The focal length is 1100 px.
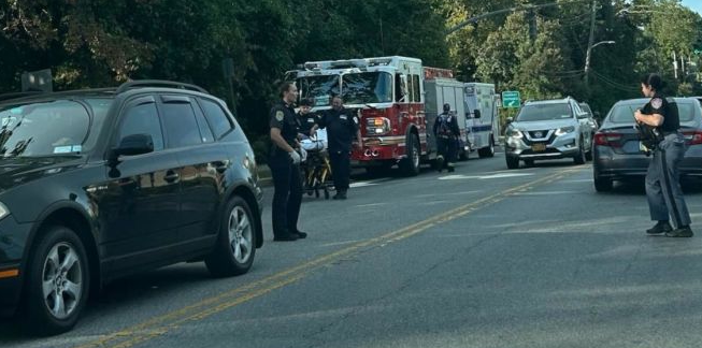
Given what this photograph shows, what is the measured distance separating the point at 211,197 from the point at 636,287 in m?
3.50

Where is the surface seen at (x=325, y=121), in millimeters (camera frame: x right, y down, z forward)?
(-453, -914, 19203)

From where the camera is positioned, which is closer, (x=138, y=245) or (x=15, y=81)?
(x=138, y=245)

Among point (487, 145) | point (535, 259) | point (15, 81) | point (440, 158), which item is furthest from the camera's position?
point (487, 145)

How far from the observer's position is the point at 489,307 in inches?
310

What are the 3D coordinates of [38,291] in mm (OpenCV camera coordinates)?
(-1962, 739, 6842)

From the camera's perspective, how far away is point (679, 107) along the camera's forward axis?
1719cm

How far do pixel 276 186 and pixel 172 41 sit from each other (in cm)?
1277

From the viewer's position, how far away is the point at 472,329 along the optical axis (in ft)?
23.4

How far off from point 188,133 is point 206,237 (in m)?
0.88

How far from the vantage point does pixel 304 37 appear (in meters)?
32.2

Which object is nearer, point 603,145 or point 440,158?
point 603,145

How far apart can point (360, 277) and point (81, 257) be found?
9.27 feet

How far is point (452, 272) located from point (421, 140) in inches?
683

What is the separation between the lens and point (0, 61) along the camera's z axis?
22.4 metres

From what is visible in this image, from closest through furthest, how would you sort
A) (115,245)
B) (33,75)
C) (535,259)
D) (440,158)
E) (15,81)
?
(115,245) < (535,259) < (33,75) < (15,81) < (440,158)

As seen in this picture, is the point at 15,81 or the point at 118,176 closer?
the point at 118,176

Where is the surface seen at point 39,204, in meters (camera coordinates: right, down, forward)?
(-1.97, 0.19, 6.87)

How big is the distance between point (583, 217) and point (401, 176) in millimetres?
12267

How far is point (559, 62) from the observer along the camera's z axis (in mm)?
72366

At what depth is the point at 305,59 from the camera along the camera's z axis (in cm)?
3506

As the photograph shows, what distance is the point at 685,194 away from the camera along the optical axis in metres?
17.0

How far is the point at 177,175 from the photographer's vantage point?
28.1ft
